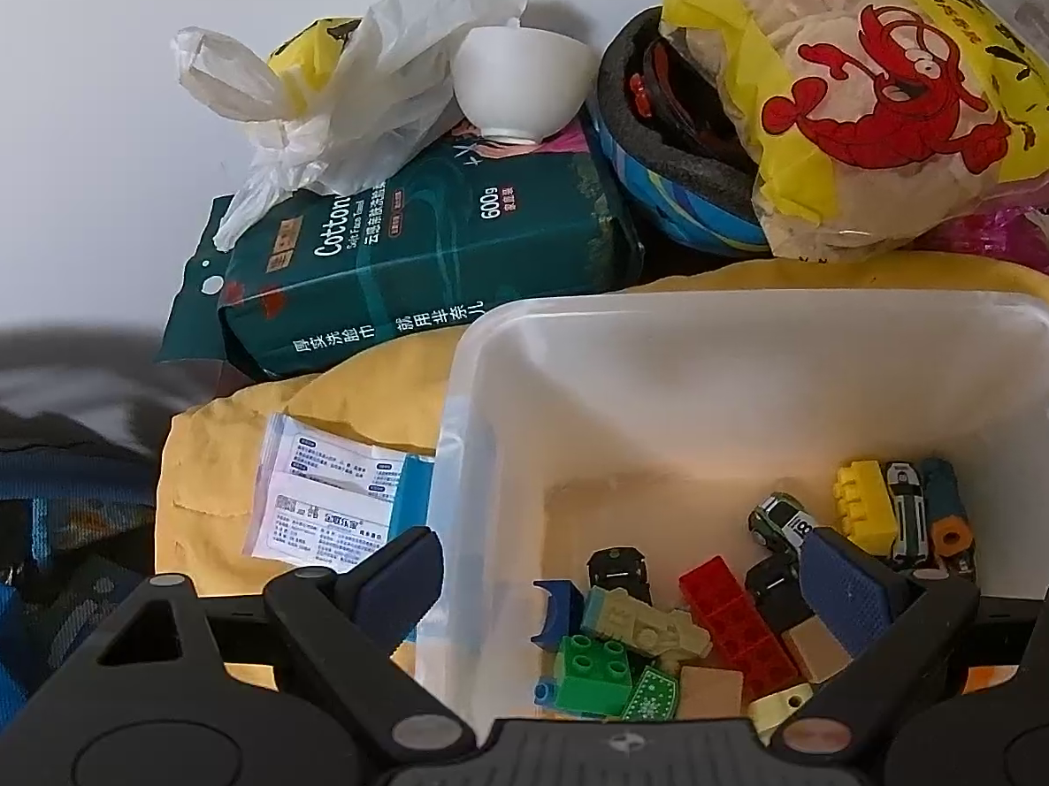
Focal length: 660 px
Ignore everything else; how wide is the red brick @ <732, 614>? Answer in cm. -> approximately 2.7 centimeters
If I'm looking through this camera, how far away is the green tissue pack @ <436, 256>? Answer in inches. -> approximately 14.8 inches
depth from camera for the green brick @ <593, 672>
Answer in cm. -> approximately 27.6 centimeters
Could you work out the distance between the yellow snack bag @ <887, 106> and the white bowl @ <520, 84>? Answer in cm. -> approximately 22.1 centimeters
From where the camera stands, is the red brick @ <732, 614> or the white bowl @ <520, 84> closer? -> the red brick
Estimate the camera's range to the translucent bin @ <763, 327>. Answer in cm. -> approximately 27.1 centimeters
